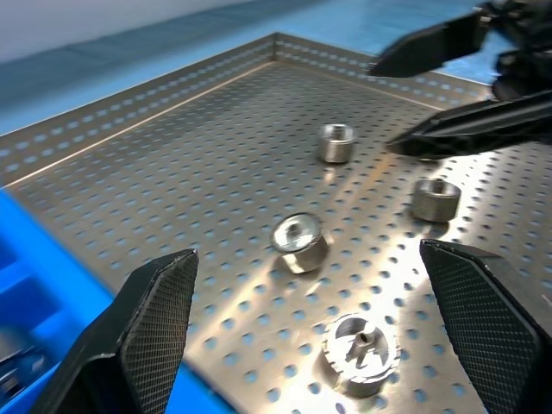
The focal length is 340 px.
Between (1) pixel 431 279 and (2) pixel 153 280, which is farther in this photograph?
(1) pixel 431 279

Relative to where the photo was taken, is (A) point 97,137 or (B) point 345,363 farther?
(A) point 97,137

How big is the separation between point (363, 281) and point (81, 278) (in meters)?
0.166

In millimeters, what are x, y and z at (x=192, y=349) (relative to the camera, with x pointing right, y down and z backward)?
(-47, 80, -190)

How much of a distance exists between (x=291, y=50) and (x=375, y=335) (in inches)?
17.26

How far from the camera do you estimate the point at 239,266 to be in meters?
0.235

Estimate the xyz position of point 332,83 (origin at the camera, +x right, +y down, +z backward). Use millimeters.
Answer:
(78, -173, -468)

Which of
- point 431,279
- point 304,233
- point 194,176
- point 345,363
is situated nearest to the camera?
point 431,279

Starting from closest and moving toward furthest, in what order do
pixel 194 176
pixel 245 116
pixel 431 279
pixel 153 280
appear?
pixel 153 280 → pixel 431 279 → pixel 194 176 → pixel 245 116

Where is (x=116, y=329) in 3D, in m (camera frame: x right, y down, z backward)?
(-0.030, 0.022, -0.062)

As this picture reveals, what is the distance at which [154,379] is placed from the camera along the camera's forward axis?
0.229 ft

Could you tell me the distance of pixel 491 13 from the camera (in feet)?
0.643

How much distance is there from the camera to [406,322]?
0.206 metres

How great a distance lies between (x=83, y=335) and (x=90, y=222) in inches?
8.94

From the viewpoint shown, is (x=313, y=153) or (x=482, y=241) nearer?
(x=482, y=241)

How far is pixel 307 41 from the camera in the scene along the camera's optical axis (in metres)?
0.483

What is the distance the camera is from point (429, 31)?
0.212m

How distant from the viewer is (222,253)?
243mm

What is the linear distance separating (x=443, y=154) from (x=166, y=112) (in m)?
0.311

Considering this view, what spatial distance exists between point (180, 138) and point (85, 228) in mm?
140

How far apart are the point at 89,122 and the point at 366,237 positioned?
28.5 centimetres

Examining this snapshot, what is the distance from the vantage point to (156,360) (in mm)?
71

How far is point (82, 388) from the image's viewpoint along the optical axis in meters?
0.056
